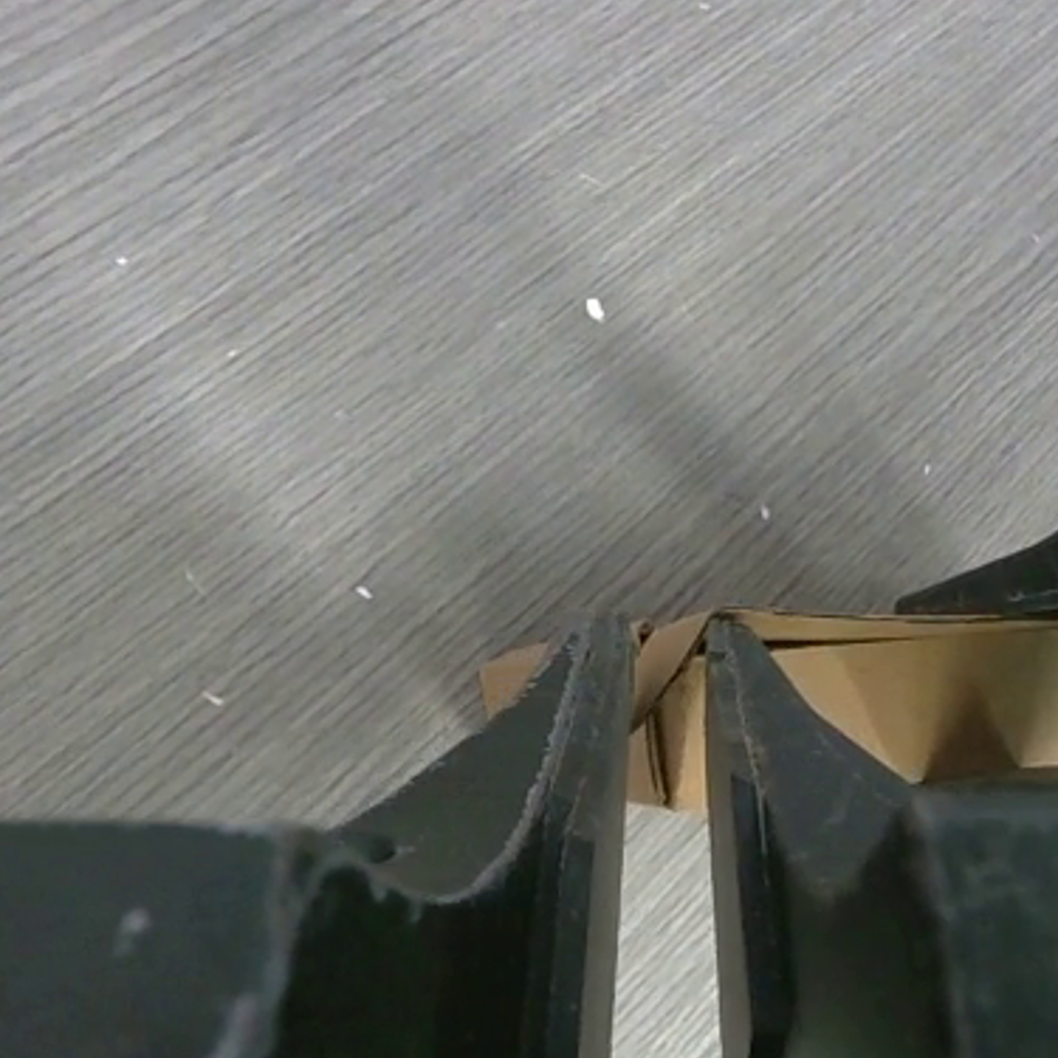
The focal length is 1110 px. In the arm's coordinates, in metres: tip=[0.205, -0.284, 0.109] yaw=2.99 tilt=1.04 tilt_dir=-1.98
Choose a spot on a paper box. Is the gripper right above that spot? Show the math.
Paper box: pixel (946, 698)
Spot straight below the gripper: (483, 639)
Gap right in the picture ~ 0.053 m
Gap up in the picture ~ -0.008 m
Picture right, in the arm's axes = (cos(yaw), sin(yaw)) = (cos(2.99), sin(2.99)) = (-0.989, 0.151)
Picture up, in the arm's axes = (-sin(yaw), cos(yaw)) = (-0.151, -0.989)
Move = gap right * picture right + gap up * picture up = 0.053 * (-0.989, 0.151) + (-0.008) * (-0.151, -0.989) = (-0.051, 0.016) m
New position = tip + move = (0.205, -0.284) + (-0.051, 0.016) = (0.154, -0.268) m
Distance to move = sqrt((-0.051)**2 + 0.016**2) = 0.053 m
Lined up (within 0.02 m)? 0.053 >= 0.02, so no
